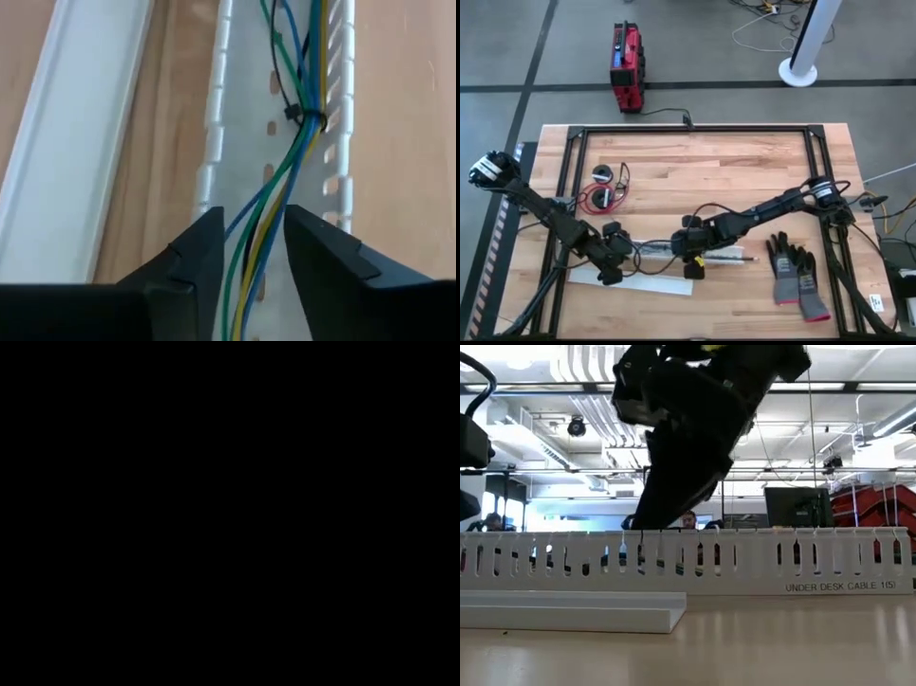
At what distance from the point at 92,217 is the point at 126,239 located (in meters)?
0.020

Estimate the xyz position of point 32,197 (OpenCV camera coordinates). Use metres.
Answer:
(-0.097, 0.013, 0.155)

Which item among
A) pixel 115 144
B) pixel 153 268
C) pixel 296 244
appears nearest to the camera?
pixel 153 268

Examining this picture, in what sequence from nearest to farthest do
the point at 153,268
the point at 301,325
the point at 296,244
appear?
the point at 153,268 < the point at 296,244 < the point at 301,325

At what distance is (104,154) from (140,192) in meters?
0.027

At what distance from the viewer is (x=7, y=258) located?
0.490ft

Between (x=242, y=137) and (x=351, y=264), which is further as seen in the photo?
(x=242, y=137)

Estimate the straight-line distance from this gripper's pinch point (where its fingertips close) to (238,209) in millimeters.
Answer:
39

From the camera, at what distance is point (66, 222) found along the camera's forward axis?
15.1 centimetres

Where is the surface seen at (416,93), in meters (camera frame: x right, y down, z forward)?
(0.096, -0.039, 0.153)

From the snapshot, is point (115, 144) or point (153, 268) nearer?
point (153, 268)

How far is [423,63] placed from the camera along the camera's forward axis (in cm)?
15.6

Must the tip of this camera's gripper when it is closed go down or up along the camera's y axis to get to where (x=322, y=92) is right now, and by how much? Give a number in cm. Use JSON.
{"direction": "up", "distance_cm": 5.7}

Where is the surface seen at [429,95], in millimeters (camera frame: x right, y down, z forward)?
(103, -38, 153)

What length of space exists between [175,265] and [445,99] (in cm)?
16.0

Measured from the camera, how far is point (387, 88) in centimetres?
15.5

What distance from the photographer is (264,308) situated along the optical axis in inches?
5.45

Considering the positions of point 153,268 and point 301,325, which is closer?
point 153,268

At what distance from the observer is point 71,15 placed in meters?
0.173

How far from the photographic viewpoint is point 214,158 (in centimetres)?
15.1

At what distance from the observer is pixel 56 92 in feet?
0.541

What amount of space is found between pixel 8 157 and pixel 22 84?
0.132 feet

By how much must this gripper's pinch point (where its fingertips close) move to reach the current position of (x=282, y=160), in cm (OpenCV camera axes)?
(1.3, -2.4, 4.1)

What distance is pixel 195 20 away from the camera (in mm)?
169

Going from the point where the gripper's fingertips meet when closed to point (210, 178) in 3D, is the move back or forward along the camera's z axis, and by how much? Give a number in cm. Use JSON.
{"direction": "forward", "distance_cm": 4.0}

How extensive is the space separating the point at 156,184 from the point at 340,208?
8.9 centimetres
